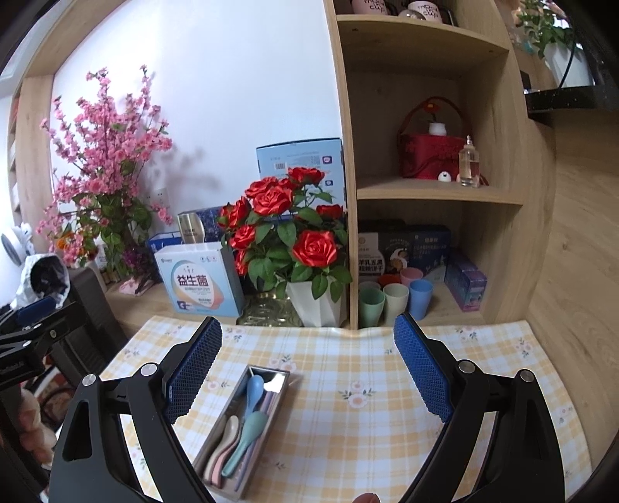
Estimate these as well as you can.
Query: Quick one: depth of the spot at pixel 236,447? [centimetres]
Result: About 29.9 centimetres.
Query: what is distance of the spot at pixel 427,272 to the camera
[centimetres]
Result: 75.6 centimetres, roughly.
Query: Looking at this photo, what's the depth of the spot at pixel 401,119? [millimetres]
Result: 634 millimetres or so.
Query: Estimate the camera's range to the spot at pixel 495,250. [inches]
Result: Roughly 19.8 inches from the viewpoint.
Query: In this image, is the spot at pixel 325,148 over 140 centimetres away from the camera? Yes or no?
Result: No.
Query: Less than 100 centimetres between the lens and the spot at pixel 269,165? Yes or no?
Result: Yes.
